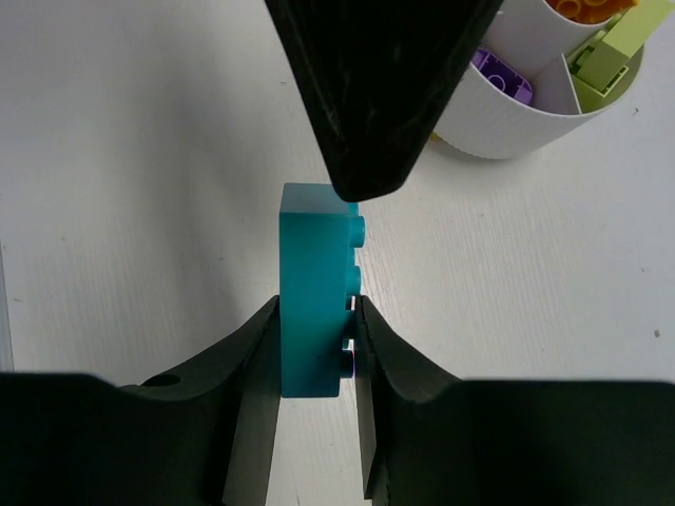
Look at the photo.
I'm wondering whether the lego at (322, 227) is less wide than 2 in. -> Yes.
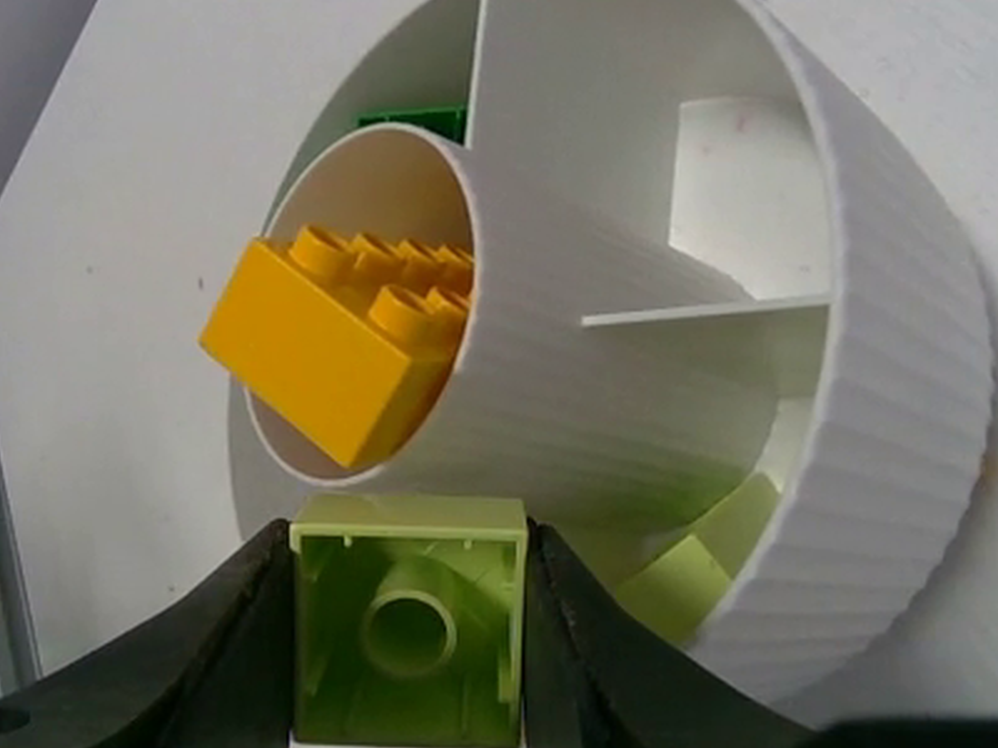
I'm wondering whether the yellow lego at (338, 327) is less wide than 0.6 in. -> No.
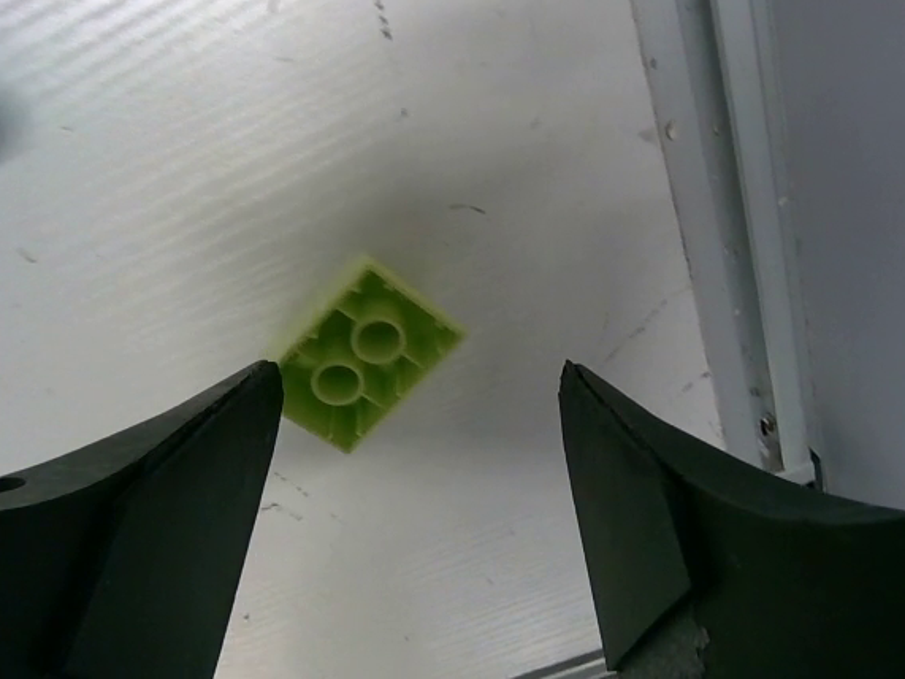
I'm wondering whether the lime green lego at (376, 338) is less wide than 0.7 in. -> No.
